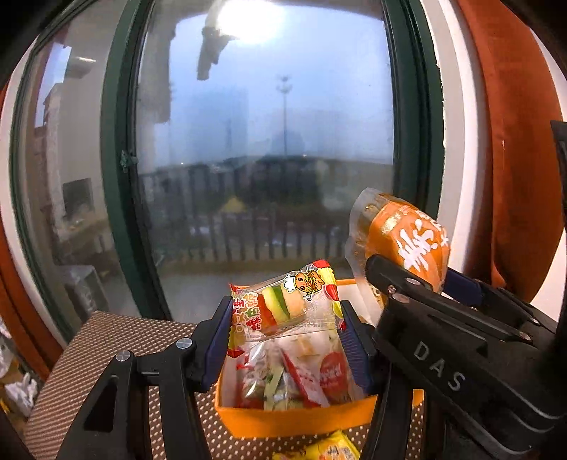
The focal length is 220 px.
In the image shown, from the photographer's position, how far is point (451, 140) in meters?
0.38

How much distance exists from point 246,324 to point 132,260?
558 millimetres

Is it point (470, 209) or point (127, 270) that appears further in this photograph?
point (127, 270)

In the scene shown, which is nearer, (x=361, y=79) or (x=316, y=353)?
(x=316, y=353)

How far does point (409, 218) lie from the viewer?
0.383ft

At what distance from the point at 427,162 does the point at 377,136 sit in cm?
14.9

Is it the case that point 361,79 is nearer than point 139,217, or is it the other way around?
point 361,79

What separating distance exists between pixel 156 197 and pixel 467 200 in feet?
2.67

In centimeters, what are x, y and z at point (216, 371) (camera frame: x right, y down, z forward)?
(-2.9, 5.3, 7.8)

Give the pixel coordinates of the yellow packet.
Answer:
(327, 448)

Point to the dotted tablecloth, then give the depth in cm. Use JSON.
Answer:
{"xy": [117, 339], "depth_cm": 34.8}

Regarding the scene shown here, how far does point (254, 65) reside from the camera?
39.2 cm

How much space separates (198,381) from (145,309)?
0.66 metres

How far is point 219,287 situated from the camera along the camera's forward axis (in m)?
0.64

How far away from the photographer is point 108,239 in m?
0.53

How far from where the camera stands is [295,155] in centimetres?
49.5

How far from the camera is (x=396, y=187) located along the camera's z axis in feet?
1.70

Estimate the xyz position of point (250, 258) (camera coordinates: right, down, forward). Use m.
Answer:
(-0.099, 0.034, 0.601)

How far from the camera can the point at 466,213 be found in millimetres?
405
